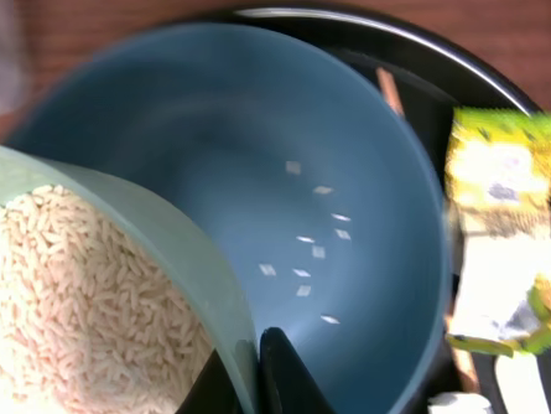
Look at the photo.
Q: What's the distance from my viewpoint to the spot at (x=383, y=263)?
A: 197 mm
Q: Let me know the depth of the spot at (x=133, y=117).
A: 206 mm
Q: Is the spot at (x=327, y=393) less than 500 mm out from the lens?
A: Yes
